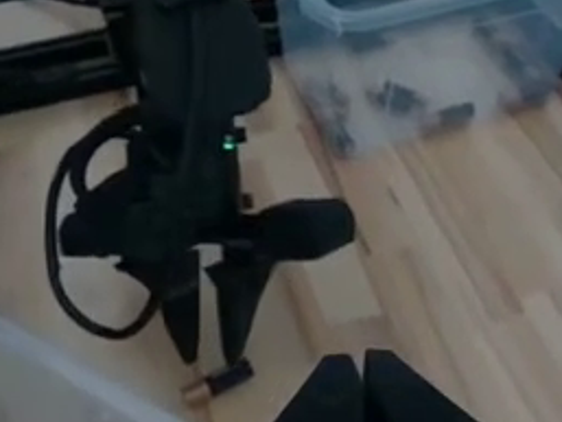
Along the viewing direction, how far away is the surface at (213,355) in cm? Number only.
48.4

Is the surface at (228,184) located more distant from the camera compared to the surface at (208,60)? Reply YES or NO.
YES

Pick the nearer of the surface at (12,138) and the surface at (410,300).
surface at (410,300)

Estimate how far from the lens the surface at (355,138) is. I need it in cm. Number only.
59.7

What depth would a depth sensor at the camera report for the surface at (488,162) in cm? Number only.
59.9

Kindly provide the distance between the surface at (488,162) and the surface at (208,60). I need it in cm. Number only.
33.5

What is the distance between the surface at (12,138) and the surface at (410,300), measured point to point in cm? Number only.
37.7

